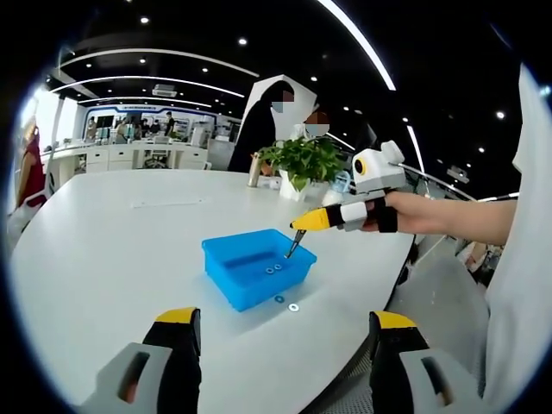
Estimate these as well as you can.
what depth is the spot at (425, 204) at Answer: About 20.5 centimeters.
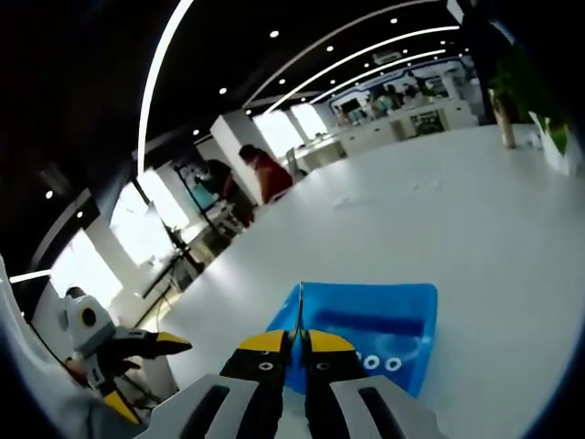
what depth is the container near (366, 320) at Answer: About 20.0 centimeters.
